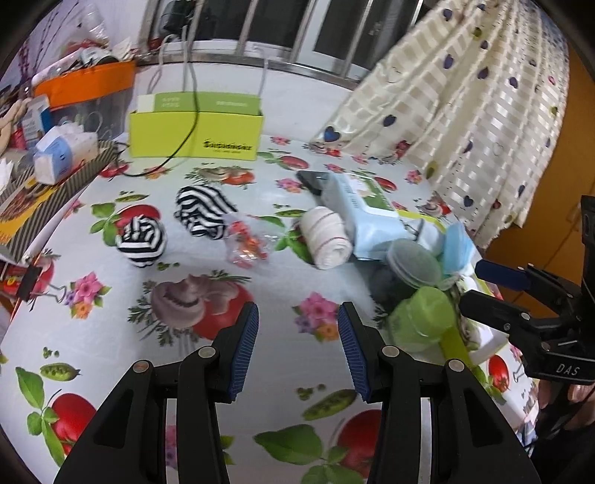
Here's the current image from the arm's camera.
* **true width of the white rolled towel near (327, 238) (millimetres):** 46
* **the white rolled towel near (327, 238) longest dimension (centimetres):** 7
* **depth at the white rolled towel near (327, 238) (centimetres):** 24
